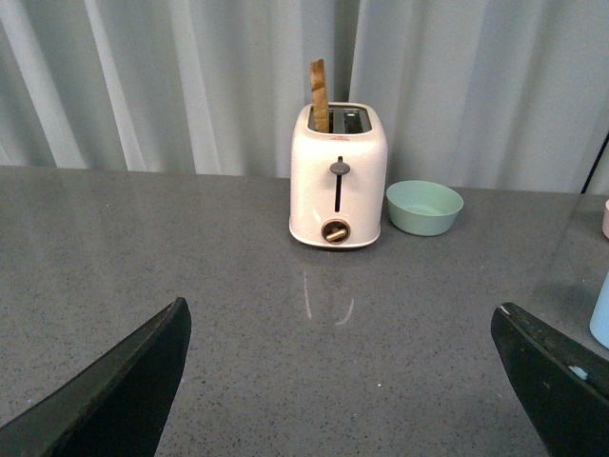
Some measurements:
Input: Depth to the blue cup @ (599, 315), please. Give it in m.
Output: Close to 0.409m.
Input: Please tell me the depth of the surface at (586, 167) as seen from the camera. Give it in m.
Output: The surface at (586, 167) sits about 0.693m away.
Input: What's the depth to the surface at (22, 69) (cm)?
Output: Roughly 69.5cm from the viewpoint.
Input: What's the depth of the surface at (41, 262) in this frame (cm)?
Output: Estimated at 53.0cm.
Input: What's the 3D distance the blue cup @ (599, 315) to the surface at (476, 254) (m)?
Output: ~0.170m
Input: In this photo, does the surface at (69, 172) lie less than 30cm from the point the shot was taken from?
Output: nope
